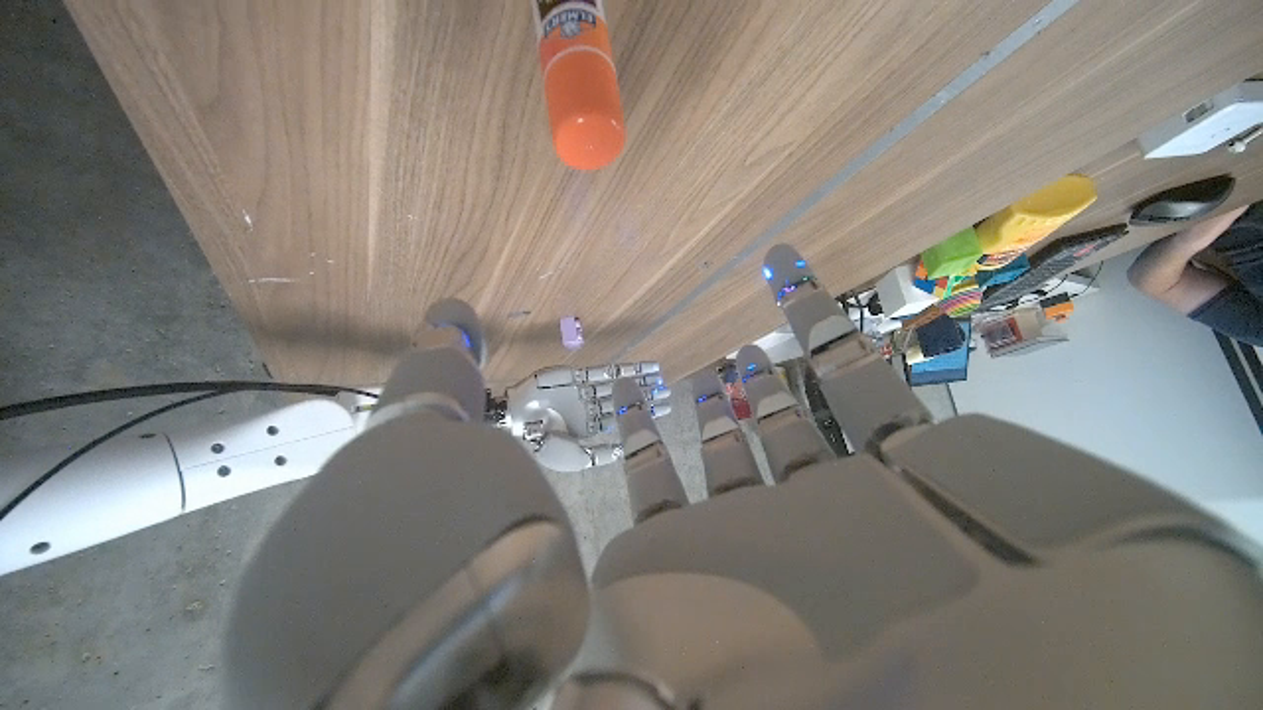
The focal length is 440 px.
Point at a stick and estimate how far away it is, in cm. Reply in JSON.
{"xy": [573, 79], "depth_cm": 14.8}
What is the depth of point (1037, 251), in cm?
81.1
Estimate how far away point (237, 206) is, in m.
0.293
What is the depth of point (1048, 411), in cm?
173.6
